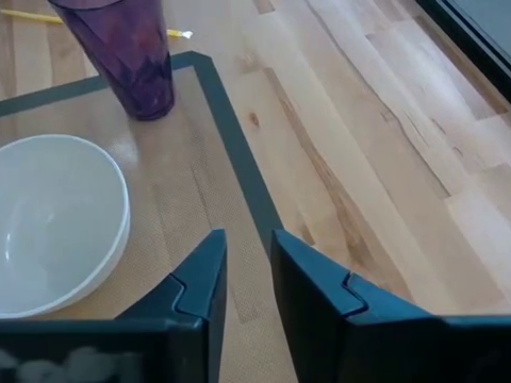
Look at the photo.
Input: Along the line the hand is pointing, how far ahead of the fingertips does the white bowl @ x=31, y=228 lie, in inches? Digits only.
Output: 7.5
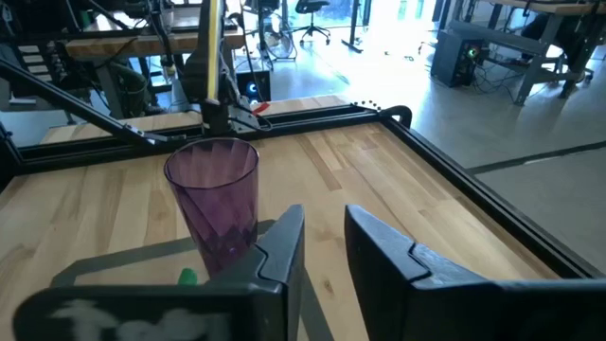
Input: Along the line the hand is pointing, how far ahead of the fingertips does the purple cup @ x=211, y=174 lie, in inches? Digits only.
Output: 8.7
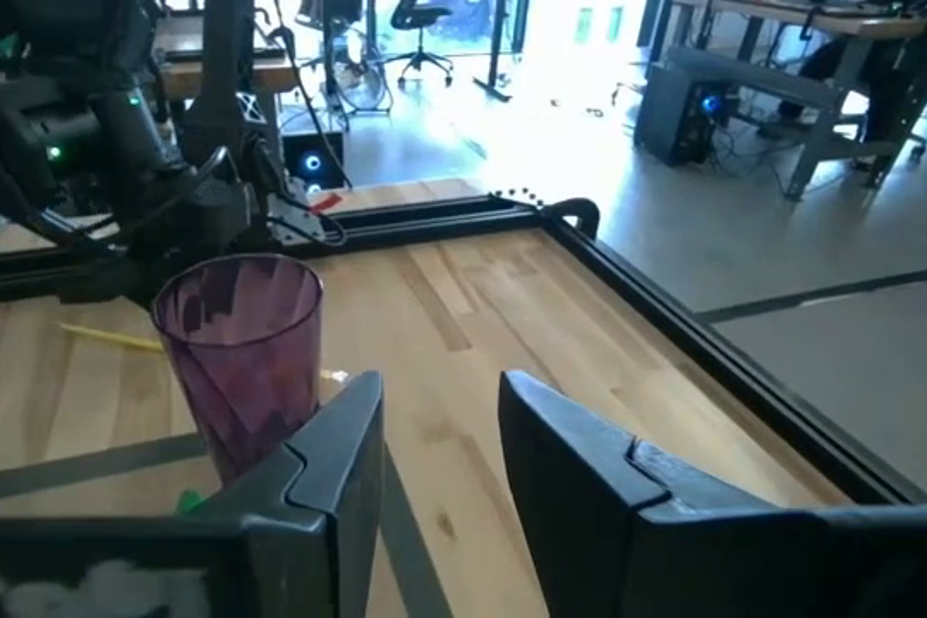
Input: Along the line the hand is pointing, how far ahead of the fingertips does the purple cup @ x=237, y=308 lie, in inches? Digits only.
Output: 8.7
